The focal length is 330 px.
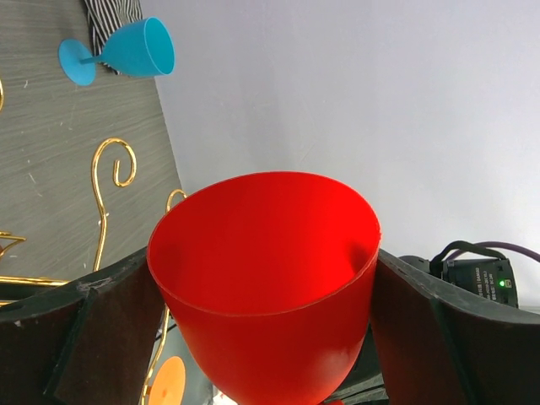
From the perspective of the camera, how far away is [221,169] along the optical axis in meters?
0.894

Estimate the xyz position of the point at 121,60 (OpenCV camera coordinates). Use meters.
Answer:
(-0.236, -0.227, 0.518)

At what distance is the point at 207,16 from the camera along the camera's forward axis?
743 millimetres

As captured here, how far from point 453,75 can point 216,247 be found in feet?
2.347

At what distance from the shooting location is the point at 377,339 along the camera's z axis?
11.9cm

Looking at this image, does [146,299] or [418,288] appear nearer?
[418,288]

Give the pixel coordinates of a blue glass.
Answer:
(126, 52)

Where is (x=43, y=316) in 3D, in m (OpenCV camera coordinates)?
(-0.042, 0.021, 0.060)

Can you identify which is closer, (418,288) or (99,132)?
(418,288)

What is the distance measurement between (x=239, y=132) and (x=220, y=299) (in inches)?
28.31

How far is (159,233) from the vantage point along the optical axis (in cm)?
13.0

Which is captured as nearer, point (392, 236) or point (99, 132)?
point (99, 132)

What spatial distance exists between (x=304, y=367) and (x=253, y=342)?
22mm

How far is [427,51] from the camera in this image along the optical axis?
667mm

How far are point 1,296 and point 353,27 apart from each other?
72.7 centimetres

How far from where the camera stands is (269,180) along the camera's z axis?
157 millimetres

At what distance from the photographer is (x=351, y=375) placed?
22.7cm

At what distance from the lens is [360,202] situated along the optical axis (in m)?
0.133
